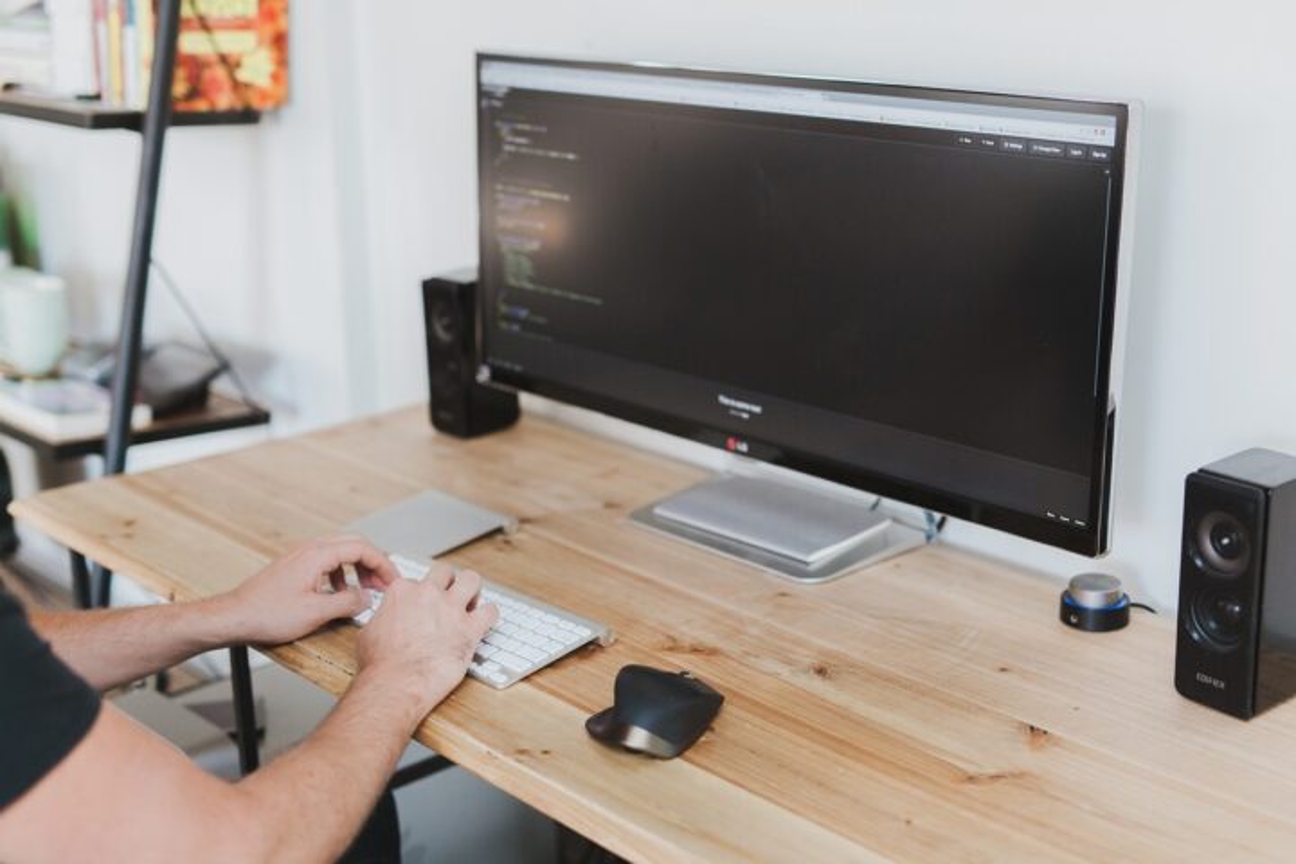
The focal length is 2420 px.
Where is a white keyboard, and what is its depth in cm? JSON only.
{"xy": [512, 630], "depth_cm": 235.6}
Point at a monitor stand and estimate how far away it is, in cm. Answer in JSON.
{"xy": [782, 526], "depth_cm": 259.5}
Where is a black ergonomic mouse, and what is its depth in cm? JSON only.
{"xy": [656, 711], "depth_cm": 214.9}
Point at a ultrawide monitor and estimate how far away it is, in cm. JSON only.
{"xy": [819, 278], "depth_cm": 247.0}
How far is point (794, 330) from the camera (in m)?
2.513
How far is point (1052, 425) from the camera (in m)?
2.312
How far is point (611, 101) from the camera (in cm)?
262.2
